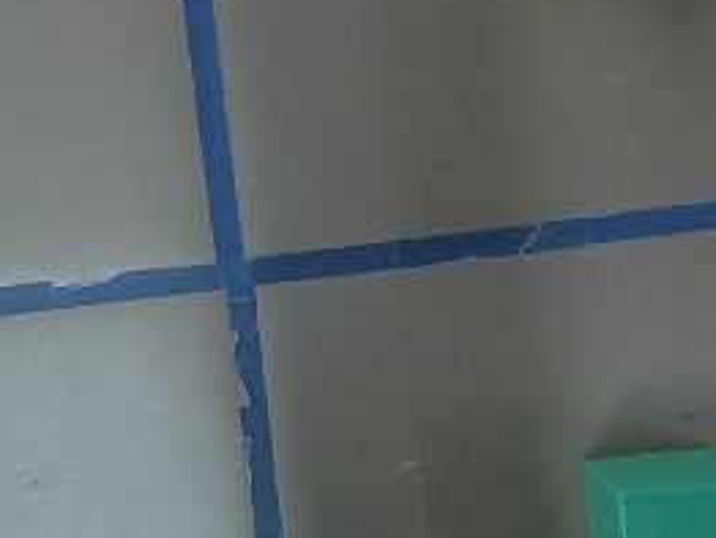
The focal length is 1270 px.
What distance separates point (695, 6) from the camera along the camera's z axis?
439 millimetres

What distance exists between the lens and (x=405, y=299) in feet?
1.44

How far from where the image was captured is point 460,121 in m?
0.44

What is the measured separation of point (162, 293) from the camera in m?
0.43

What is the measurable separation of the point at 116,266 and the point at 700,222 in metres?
0.20

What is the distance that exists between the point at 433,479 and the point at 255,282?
93mm

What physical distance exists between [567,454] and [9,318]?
0.655 feet

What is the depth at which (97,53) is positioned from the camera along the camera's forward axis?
1.399 ft

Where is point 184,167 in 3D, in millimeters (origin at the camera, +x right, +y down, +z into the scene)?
(-59, -35, 431)

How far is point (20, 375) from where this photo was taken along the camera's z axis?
0.43m

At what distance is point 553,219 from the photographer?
441 mm

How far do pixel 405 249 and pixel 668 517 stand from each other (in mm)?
123

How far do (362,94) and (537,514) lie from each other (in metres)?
0.16

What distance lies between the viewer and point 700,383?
0.45 meters

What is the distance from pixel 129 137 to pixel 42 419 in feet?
0.33

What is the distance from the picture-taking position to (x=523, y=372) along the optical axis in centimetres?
44.4

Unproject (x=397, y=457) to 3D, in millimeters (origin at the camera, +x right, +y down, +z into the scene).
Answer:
(14, 66, 444)

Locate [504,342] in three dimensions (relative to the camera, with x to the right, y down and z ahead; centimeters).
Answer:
(5.1, 2.6, 44.3)
